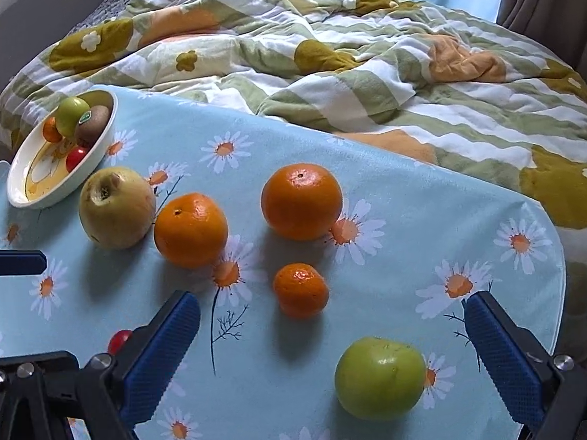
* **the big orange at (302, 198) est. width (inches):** 2
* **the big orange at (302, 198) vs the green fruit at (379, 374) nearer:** green fruit
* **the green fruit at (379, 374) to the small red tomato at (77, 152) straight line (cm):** 36
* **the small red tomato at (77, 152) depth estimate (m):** 0.27
